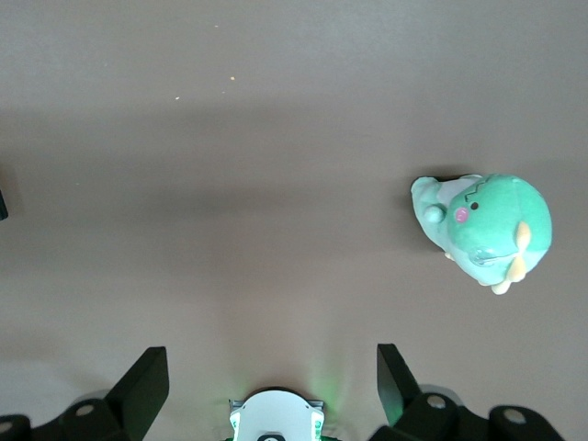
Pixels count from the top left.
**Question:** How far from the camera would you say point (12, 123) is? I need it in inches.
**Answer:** 19

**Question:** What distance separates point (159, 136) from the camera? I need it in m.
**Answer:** 0.50

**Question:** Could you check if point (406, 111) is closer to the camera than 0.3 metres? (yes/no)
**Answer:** No

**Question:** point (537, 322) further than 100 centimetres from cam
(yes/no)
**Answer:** No

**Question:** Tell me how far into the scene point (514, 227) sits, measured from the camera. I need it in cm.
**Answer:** 36

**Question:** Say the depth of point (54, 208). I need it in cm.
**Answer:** 55

